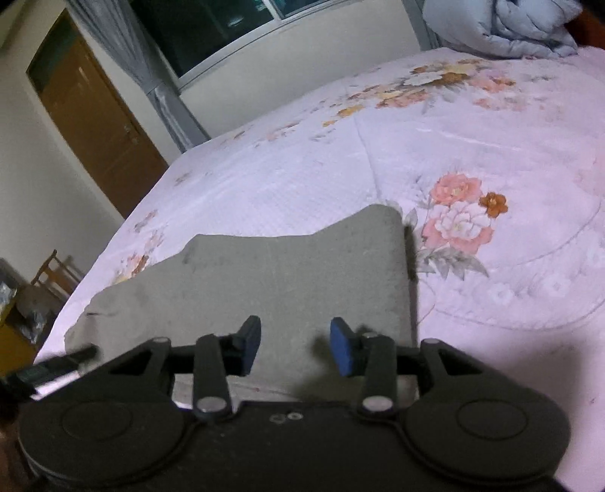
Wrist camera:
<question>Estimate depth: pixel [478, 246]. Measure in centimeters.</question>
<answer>19.2</answer>
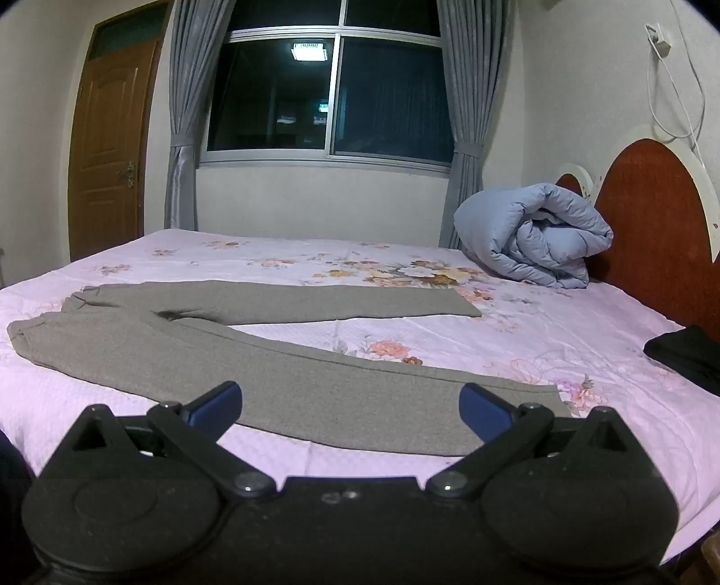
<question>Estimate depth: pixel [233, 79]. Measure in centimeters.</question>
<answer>169.4</answer>
